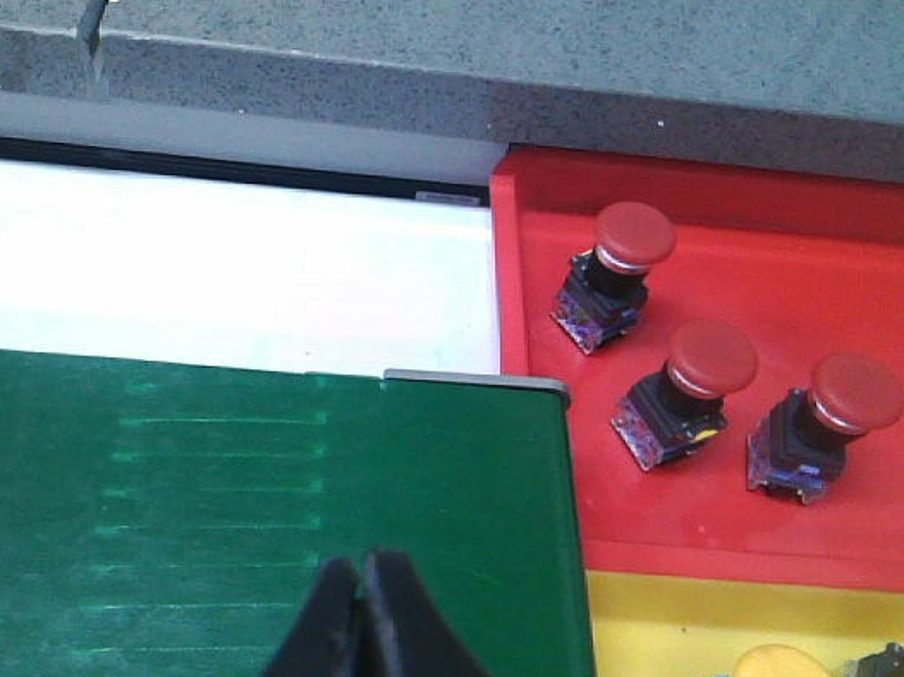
Is the red tray at 791,256 on the right-hand or left-hand side of the green conveyor belt at 69,548 in this picture?
Answer:
right
in the frame, does the green conveyor belt at 69,548 sit left or right of the red button at 633,231?
Answer:
left
Relative to the yellow tray at 667,633, is the green conveyor belt at 69,548 on the left or the right in the image?
Answer:
left
In the displayed image, does the yellow tray at 667,633 lie down or up relative to the red button at 633,231?
Answer:
down
Is the red button at 633,231 narrower than a width of 0.02 meters?
Answer:
no
Starting at the red button at 633,231 in the picture, would you move down or up to reach the green conveyor belt at 69,548?
Answer:
down
